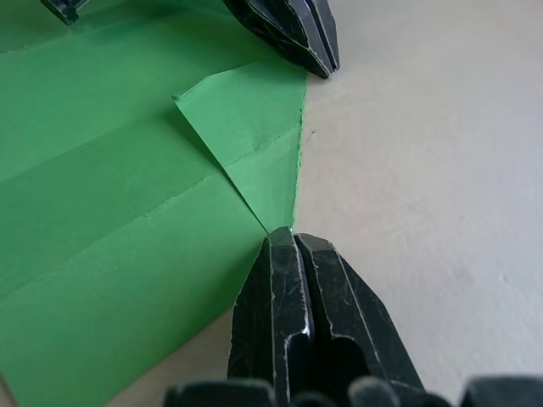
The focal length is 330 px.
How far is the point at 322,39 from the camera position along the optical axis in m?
0.127

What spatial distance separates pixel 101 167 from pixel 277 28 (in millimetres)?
80

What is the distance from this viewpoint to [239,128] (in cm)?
12.3

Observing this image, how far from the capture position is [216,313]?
0.090 m

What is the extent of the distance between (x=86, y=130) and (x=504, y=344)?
0.150 meters

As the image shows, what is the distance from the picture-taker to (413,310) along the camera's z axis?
9.4 centimetres

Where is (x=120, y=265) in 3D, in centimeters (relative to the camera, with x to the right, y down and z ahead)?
(-4.4, 1.9, 9.6)

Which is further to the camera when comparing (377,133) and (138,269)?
(377,133)

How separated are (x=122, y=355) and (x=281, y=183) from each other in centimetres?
6.9

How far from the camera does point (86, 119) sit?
0.121 metres

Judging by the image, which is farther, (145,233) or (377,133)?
(377,133)

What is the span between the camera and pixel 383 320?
0.063 meters

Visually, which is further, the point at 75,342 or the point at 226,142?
the point at 226,142

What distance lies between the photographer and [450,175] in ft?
0.396

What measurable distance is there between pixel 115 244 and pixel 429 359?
9.4 cm

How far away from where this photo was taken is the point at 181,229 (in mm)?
101

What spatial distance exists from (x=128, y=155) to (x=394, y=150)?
0.096 metres

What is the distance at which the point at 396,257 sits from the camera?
103mm

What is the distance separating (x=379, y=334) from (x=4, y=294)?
3.78 inches

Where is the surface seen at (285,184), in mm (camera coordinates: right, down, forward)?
(5, -6, 114)

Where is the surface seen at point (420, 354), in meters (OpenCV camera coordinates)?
(0.040, 0.041, 0.088)
